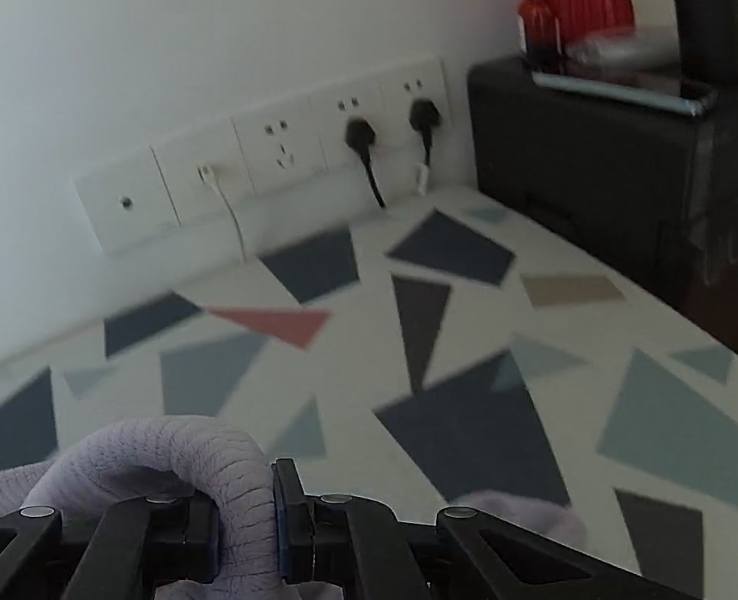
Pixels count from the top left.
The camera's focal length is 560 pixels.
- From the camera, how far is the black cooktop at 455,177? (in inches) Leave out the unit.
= black cooktop not visible
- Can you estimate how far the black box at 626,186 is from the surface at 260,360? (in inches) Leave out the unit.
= 13.9
